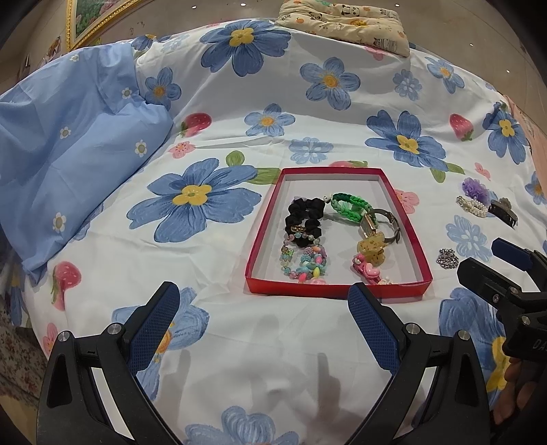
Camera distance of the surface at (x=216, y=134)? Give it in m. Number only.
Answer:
0.577
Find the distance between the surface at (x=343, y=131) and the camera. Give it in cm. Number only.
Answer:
52.3
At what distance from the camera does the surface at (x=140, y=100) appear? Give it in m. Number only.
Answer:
0.577
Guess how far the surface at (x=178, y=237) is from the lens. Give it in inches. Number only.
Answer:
12.4
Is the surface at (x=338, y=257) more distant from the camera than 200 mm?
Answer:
Yes.
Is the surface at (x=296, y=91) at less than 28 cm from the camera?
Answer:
No.
